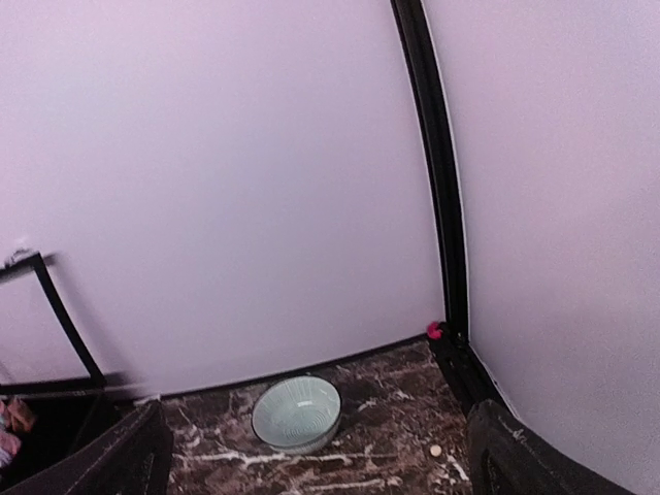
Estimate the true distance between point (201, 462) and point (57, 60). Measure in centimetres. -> Somewhere around 58.0 centimetres.
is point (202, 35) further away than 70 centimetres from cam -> no
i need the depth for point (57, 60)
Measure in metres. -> That's 0.334 metres.
